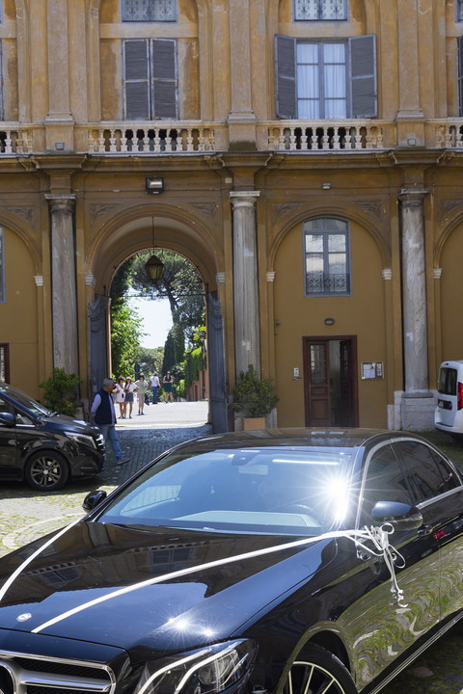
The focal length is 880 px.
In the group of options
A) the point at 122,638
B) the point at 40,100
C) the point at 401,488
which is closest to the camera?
the point at 122,638

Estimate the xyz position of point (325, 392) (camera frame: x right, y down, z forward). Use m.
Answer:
(2.24, 1.10, 21.09)

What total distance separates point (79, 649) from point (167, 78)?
62.5ft

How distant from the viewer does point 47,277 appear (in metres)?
20.2

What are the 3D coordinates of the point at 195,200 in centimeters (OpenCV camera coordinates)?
(-85, -340, 2057)

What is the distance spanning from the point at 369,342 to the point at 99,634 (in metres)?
18.2

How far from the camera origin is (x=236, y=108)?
2030cm

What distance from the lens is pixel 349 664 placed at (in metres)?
3.83

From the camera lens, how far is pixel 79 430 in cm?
1358

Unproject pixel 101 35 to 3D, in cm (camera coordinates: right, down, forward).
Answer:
(-303, -728, 2068)

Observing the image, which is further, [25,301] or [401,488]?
[25,301]

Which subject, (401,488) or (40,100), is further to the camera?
(40,100)

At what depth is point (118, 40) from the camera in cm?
2075

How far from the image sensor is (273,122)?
2054cm

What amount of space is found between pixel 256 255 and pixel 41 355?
5.44 meters

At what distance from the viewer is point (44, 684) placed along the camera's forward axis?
10.3 ft

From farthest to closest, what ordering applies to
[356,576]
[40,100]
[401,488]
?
[40,100]
[401,488]
[356,576]

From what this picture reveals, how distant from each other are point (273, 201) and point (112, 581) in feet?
58.4

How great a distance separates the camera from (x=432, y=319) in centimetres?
2096

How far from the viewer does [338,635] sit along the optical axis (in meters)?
3.75

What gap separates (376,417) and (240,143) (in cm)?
712

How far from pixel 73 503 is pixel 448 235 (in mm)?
12741

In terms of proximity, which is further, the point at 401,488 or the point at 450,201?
the point at 450,201
